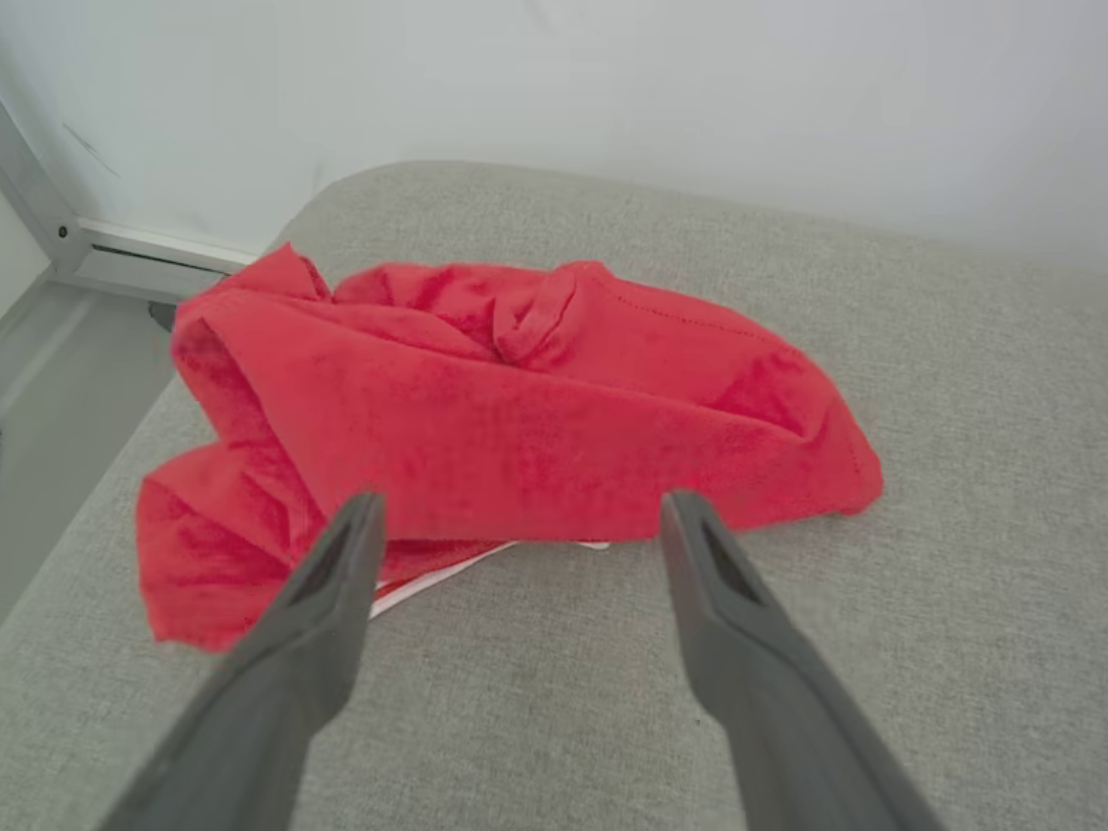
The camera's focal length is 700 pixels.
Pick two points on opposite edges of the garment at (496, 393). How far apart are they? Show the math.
Real size ≈ 20.8 cm
Edges: (160, 465), (772, 334)
Size in the image = sqrt((772 - 160)^2 + (465 - 334)^2) = 626 px
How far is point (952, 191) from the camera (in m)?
0.45
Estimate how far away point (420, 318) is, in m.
0.21
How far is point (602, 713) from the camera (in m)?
0.20
